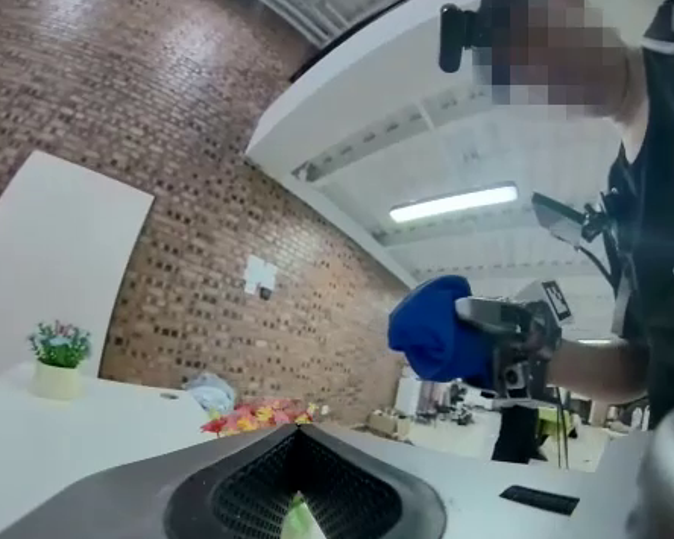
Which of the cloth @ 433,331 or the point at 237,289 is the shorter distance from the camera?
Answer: The cloth @ 433,331
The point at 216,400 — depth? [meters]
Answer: 1.096 meters
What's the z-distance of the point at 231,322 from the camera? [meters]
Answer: 1.561 meters
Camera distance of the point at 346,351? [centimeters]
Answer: 260.8 centimeters
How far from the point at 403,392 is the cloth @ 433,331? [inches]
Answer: 154.2 inches
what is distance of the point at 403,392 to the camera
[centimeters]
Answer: 347.1 centimeters
